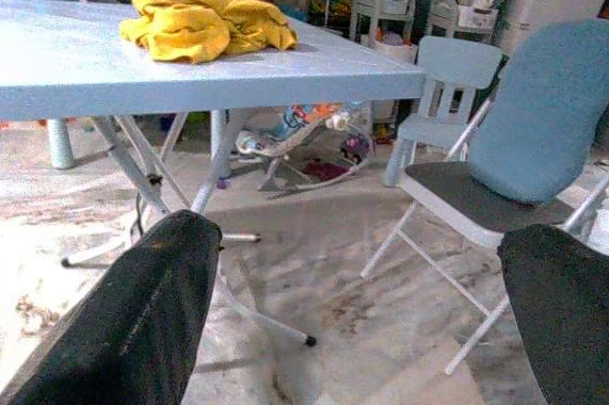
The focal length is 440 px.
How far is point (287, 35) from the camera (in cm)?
72.2
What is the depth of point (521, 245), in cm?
9.6
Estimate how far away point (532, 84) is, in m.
1.037
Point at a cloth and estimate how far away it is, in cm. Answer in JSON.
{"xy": [195, 18], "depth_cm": 60.8}
